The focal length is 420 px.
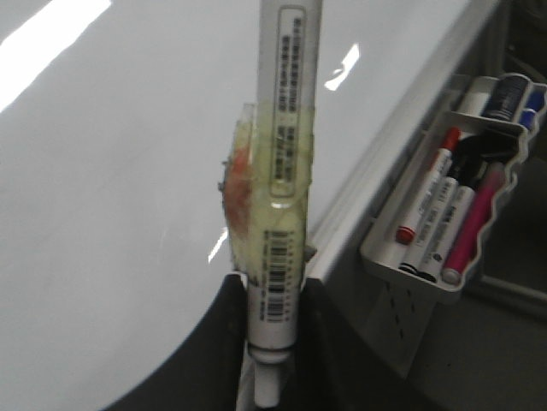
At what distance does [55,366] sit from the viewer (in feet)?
0.499

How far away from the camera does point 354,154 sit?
0.750 ft

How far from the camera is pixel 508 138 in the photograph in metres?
0.411

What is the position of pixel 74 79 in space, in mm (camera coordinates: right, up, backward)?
(-88, 48, -189)

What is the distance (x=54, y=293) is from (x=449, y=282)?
286mm

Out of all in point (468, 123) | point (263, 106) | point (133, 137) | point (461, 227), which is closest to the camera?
point (263, 106)

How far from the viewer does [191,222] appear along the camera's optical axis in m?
0.186

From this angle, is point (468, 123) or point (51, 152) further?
point (468, 123)

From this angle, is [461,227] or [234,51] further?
[461,227]

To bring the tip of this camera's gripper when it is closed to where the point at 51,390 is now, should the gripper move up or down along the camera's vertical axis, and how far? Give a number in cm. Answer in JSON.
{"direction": "down", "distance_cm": 3.8}

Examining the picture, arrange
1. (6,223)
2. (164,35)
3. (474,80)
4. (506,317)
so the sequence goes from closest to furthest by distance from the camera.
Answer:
(6,223), (164,35), (474,80), (506,317)

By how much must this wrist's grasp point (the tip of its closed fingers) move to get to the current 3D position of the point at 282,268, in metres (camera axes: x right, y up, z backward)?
(0.002, 0.013, 0.013)

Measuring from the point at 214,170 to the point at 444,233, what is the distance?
24.0cm

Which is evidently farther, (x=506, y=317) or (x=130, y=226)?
(x=506, y=317)

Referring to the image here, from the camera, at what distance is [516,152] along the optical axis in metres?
0.395

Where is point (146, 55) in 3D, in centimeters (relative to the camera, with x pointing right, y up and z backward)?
(-6.2, 6.5, -20.7)

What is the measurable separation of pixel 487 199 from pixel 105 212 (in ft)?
1.048

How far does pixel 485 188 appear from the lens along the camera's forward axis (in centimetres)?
37.6

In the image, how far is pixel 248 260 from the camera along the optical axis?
105 millimetres

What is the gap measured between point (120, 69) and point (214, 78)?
0.045 m

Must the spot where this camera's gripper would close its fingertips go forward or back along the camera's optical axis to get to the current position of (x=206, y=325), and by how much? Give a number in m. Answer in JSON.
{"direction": "back", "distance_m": 0.030}

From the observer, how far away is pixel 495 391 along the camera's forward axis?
892mm

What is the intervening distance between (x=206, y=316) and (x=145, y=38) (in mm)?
165

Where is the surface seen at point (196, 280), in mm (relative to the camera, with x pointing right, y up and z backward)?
(-33, -39, -179)

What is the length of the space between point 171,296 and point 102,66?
10.9cm

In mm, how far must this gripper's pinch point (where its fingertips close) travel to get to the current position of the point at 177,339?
69

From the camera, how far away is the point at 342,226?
8.20 inches
